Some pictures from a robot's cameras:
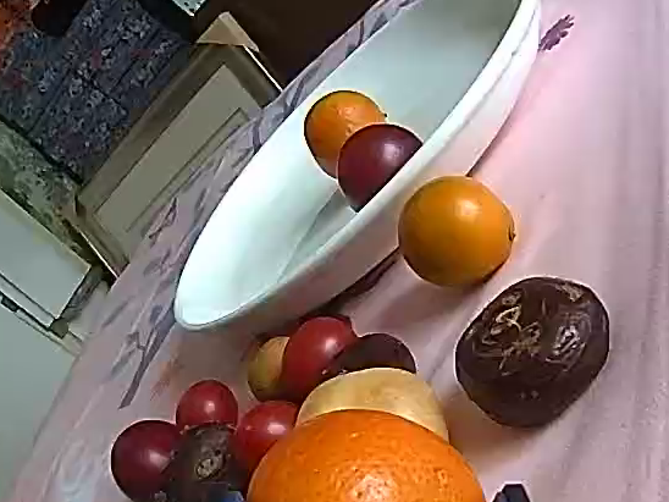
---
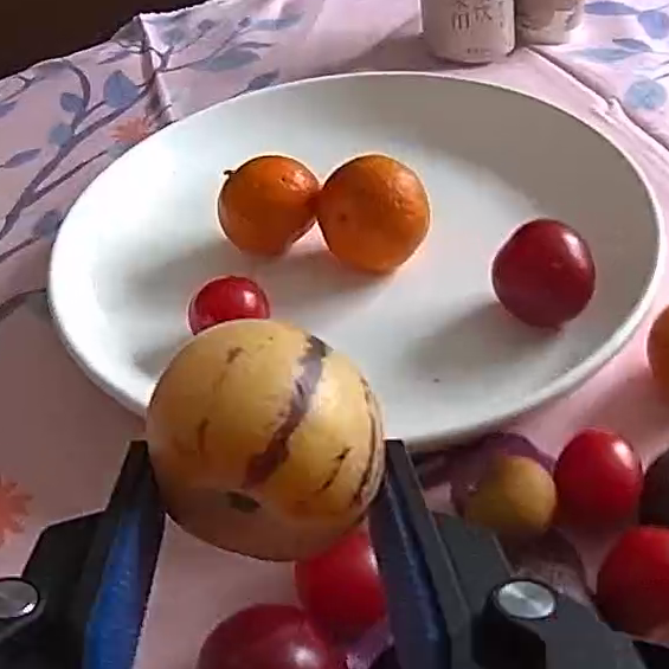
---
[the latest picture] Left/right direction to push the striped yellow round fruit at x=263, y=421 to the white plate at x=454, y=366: right.
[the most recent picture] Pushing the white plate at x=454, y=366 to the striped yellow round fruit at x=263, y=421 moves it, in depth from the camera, closer
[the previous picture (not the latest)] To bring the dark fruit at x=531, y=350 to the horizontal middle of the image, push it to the left.
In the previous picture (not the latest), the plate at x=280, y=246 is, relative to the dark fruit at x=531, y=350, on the left.
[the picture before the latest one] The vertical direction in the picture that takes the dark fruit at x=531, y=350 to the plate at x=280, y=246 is up.
